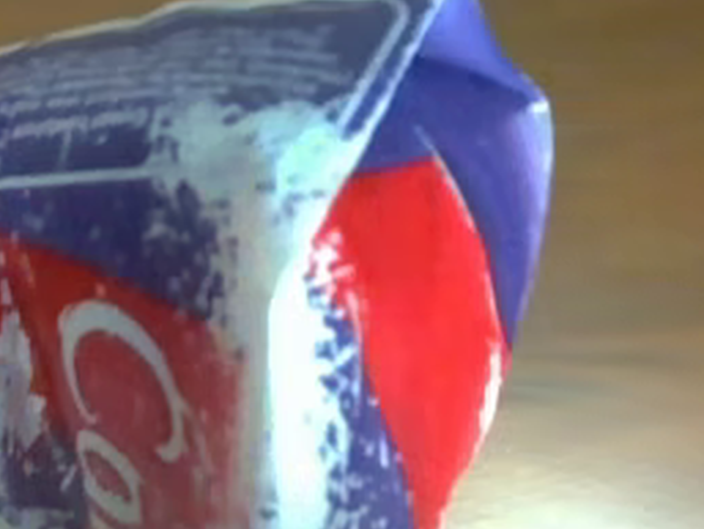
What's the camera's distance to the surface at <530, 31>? Around 34.6 cm.
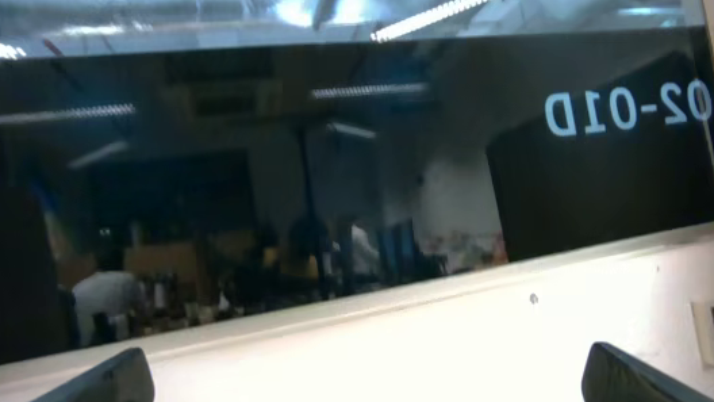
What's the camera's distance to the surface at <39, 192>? Around 61.0 cm.
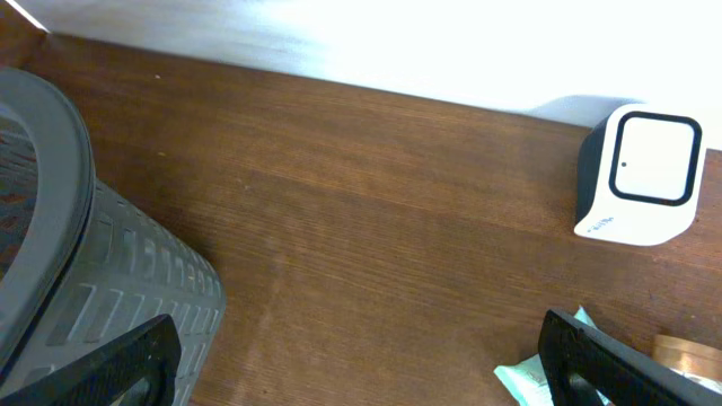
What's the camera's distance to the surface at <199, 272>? Around 31.5 cm.
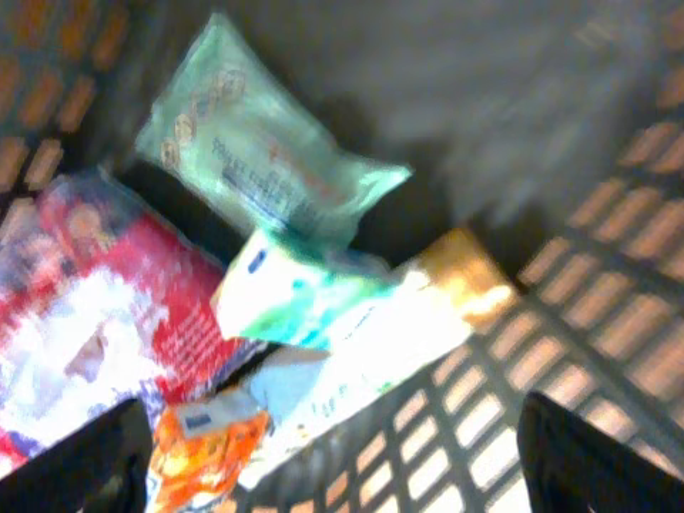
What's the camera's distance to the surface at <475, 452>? Around 20.4 cm.
